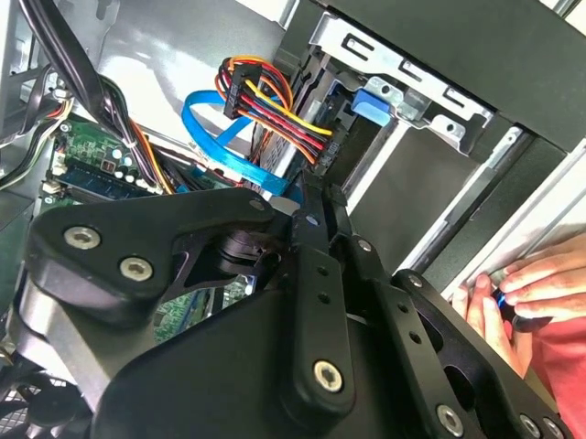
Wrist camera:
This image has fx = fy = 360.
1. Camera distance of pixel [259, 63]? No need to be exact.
16 centimeters
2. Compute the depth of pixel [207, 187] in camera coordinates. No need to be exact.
27 centimeters
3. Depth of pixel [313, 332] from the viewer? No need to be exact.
7 centimeters
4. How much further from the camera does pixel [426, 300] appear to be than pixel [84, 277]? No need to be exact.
5 centimeters
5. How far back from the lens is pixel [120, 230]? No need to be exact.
8 centimeters
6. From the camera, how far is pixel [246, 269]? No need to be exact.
12 centimeters
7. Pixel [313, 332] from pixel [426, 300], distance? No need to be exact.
6 centimeters
